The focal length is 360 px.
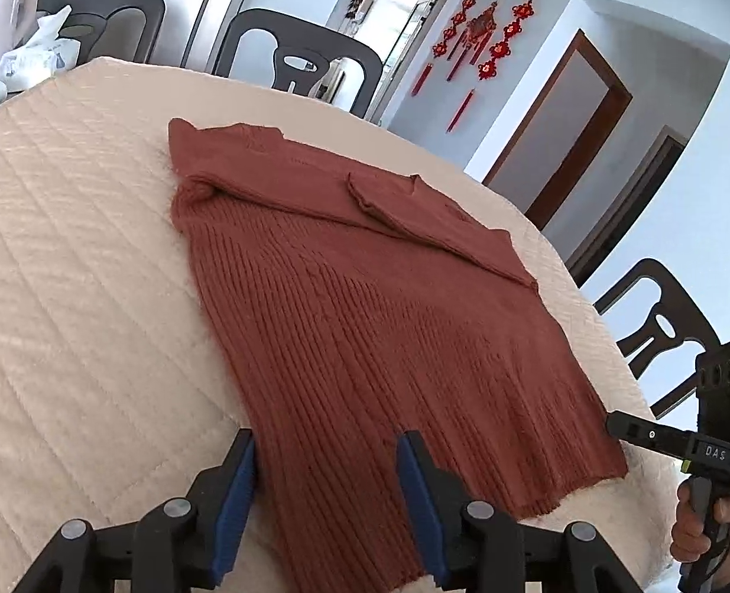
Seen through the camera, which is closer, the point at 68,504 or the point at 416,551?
the point at 68,504

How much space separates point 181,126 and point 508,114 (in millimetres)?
2624

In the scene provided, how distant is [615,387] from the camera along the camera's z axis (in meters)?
0.35

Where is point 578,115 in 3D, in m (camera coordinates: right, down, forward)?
(1.952, -1.687, 2.593)

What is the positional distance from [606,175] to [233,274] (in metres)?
3.44

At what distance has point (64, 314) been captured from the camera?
0.371 feet

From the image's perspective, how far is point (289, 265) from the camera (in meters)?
0.19

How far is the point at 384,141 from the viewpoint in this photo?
24.07 inches

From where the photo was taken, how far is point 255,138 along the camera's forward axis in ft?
1.03

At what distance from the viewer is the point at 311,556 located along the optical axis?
0.305 feet

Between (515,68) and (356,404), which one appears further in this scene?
(515,68)

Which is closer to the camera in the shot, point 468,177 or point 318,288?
point 318,288

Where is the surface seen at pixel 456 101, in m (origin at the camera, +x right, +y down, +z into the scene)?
(0.799, -1.666, 2.715)

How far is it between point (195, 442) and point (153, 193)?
17.1 cm

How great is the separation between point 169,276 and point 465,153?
2769 millimetres

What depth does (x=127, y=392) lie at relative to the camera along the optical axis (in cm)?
10.7

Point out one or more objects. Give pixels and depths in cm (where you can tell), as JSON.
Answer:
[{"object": "rust-red ribbed sweater", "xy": [362, 304], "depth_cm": 19.5}, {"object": "tissue pack", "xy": [35, 58]}, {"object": "beige quilted table cover", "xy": [35, 291], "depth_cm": 11.2}]

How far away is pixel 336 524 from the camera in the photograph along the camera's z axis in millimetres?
105
